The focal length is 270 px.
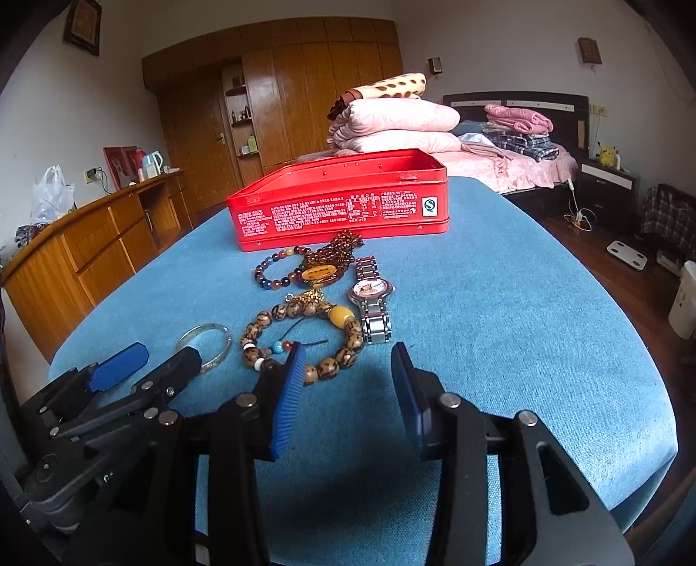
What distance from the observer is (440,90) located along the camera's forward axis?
2629 millimetres

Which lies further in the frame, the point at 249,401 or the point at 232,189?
the point at 232,189

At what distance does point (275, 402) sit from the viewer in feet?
0.253

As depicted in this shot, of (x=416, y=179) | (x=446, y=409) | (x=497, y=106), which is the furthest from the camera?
(x=497, y=106)

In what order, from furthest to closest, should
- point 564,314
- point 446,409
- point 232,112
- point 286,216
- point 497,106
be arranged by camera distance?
point 232,112 → point 497,106 → point 286,216 → point 564,314 → point 446,409

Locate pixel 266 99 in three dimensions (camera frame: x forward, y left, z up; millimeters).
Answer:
(2701, 1051, 2372)

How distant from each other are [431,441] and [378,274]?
0.151 meters

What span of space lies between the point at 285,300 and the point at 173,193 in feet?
7.160

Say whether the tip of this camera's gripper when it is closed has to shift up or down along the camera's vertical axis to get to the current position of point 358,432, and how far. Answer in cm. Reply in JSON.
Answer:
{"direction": "down", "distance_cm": 2.9}

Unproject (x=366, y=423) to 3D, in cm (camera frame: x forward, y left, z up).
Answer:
(11.0, -0.8, -6.2)

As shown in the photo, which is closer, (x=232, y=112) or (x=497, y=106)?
(x=497, y=106)

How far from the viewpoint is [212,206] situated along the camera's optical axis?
3.521m

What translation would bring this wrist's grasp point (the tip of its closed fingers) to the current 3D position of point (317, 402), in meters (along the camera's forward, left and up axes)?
(-0.005, 0.017, -0.021)

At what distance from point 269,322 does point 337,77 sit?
3.909m

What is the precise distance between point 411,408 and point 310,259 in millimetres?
176

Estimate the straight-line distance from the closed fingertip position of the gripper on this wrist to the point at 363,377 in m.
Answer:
0.014

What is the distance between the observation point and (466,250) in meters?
0.228

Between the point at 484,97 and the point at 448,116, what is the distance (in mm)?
1718

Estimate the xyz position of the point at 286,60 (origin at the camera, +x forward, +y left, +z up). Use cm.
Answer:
(249.4, 81.1, 292.7)

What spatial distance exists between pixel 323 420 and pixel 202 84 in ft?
14.338

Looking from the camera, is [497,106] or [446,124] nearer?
[446,124]

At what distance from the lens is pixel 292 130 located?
3026 mm

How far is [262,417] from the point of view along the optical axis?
2.80 inches

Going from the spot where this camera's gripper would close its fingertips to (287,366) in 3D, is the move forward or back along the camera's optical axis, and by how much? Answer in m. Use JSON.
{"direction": "back", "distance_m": 0.031}

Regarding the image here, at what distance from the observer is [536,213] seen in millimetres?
1410

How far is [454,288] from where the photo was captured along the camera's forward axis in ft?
0.601

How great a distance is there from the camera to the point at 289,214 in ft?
0.900
